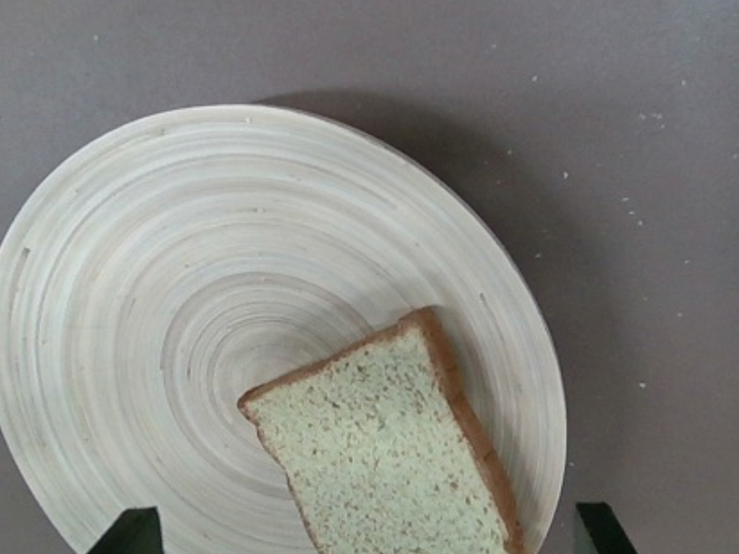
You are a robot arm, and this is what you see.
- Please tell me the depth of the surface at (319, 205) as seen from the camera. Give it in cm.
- The camera is separated from the surface at (319, 205) by 32.2cm.
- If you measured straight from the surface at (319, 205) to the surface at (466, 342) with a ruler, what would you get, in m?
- distance from the surface at (319, 205) to the surface at (466, 342) is roughly 0.093m
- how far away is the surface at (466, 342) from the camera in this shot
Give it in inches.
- The camera sees the surface at (466, 342) at a depth of 12.6in.
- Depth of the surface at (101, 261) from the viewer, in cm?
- The distance between the lens and the surface at (101, 261) is 36.7cm.
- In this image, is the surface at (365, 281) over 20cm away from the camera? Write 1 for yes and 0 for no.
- 1
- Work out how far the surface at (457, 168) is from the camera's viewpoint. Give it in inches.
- The depth of the surface at (457, 168) is 12.8in.
